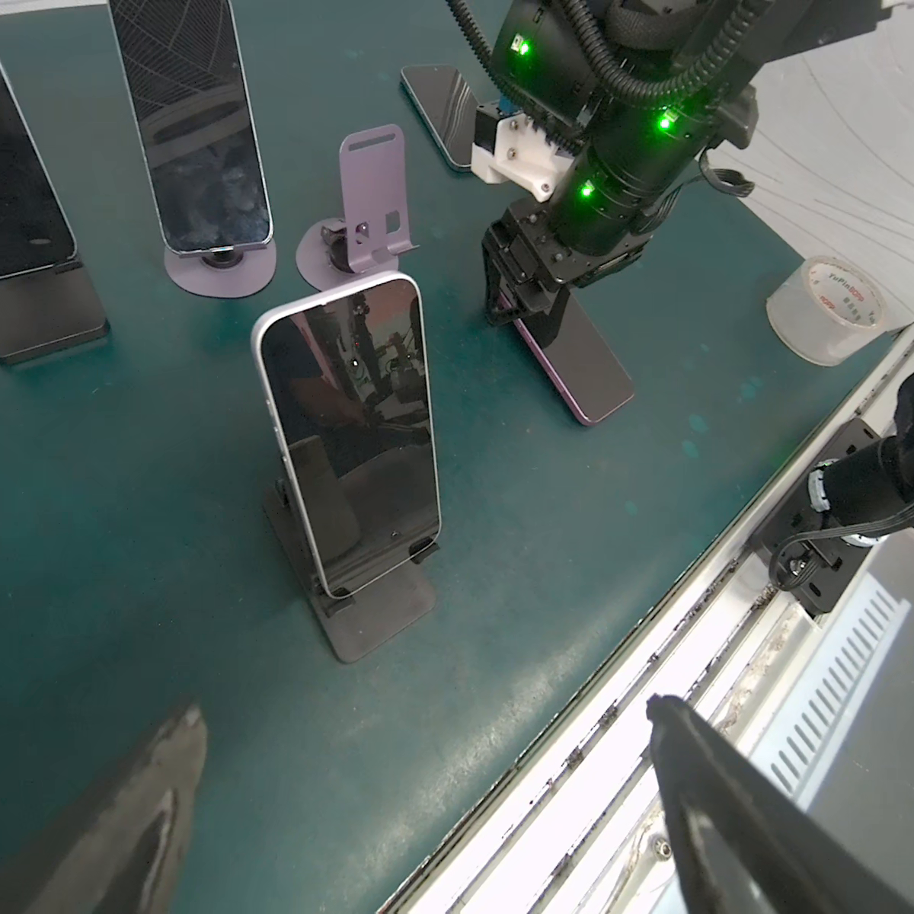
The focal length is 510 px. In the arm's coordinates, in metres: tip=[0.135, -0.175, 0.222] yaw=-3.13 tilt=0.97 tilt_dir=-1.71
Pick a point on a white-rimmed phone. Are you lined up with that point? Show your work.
White-rimmed phone: pixel (339, 350)
Going straight down, the gripper lands at: (330, 734)
Gap right in the picture ≈ -0.019 m
Gap up in the picture ≈ 0.125 m
Picture right, in the arm's axes = (cos(yaw), sin(yaw)) = (cos(-3.13), sin(-3.13)) = (-1.000, -0.012)
Picture up, in the arm's axes = (-sin(yaw), cos(yaw)) = (0.012, -1.000)
Move = gap right · picture right + gap up · picture up = -0.019 · (-1.000, -0.012) + 0.125 · (0.012, -1.000) = (0.021, -0.125) m
Goal = tip + move = (0.135, -0.175) + (0.021, -0.125) = (0.156, -0.300) m
Length of the move = √(0.021² + (-0.125)²) = 0.127 m
Lined up (within 0.02 m)? 0.127 ≥ 0.02, so no
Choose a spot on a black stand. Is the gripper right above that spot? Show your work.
Black stand: pixel (405, 585)
Going straight down, the gripper lands at: (330, 734)
Gap right in the picture ≈ 0.040 m
Gap up in the picture ≈ 0.077 m
Picture right, in the arm's axes = (cos(yaw), sin(yaw)) = (cos(-3.13), sin(-3.13)) = (-1.000, -0.012)
Picture up, in the arm's axes = (-sin(yaw), cos(yaw)) = (0.012, -1.000)
Move = gap right · picture right + gap up · picture up = 0.040 · (-1.000, -0.012) + 0.077 · (0.012, -1.000) = (-0.039, -0.077) m
Goal = tip + move = (0.135, -0.175) + (-0.039, -0.077) = (0.096, -0.252) m
Length of the move = √((-0.039)² + (-0.077)²) = 0.086 m
Lined up (within 0.02 m)? 0.086 ≥ 0.02, so no
